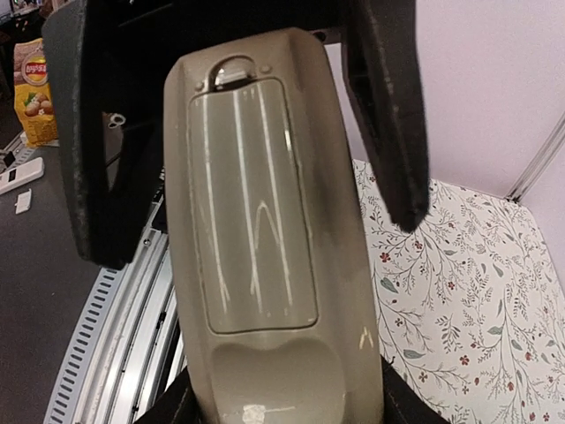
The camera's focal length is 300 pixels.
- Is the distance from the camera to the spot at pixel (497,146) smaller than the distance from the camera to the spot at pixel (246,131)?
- no
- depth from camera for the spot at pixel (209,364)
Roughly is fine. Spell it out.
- six centimetres
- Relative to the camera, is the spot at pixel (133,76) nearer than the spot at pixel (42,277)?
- yes
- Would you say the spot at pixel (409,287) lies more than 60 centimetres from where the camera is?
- no
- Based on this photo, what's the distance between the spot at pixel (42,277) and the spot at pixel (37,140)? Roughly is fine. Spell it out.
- thirty-two centimetres
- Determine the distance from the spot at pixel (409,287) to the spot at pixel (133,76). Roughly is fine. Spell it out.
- forty-four centimetres
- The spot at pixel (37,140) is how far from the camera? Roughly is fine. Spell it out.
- forty-seven centimetres
